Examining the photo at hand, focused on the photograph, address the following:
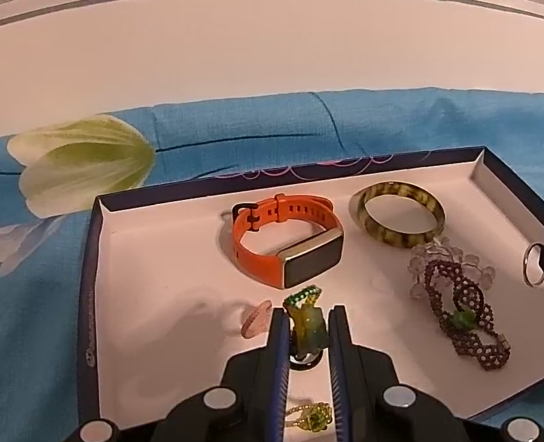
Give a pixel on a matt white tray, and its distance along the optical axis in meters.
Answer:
(145, 319), 0.206 meters

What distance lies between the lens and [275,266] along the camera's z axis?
0.216 m

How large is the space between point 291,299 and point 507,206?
0.234 meters

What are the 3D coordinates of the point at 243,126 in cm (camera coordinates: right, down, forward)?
(-2.3, -7.5, 31.6)

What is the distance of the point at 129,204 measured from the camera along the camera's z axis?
0.250m

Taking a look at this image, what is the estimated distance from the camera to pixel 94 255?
0.216 meters

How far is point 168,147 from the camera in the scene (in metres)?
0.310

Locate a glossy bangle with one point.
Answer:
[398,214]

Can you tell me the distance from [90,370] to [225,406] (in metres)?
0.111

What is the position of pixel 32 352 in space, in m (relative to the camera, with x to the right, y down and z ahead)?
(-0.132, 0.072, 0.185)

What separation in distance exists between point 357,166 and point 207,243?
0.117 metres

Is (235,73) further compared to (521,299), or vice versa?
(235,73)

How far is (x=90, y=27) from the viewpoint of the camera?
257mm

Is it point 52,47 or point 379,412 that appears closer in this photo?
point 379,412

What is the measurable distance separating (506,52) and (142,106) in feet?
1.175

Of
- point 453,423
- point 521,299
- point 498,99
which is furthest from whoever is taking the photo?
point 498,99

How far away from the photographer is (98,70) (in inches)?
11.01

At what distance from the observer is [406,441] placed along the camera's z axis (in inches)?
2.68

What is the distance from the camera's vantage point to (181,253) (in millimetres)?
243
